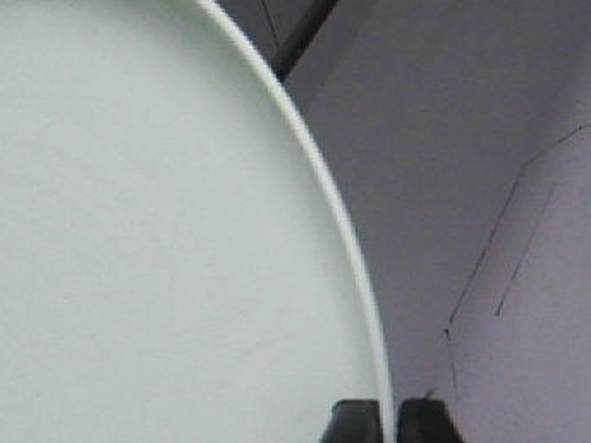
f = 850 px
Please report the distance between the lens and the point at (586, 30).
Depth: 5.1 feet.
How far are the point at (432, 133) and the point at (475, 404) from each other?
I'd say 1.8 feet.
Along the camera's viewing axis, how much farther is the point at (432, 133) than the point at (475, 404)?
The gap is 1.2 feet.
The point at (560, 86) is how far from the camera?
Depth: 4.9 feet.
